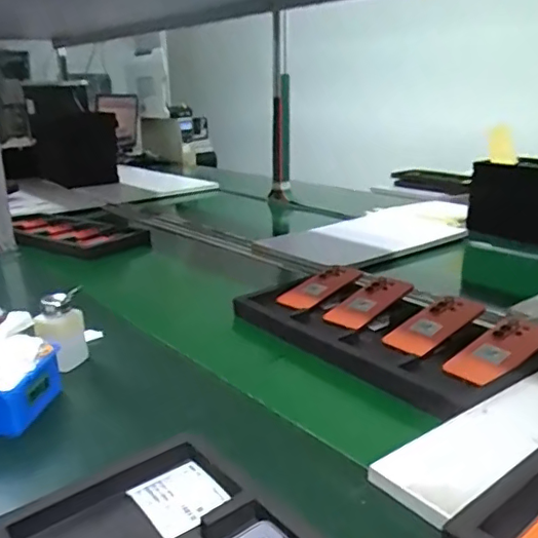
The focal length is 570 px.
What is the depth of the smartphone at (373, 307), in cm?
98.7
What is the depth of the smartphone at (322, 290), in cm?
107.6
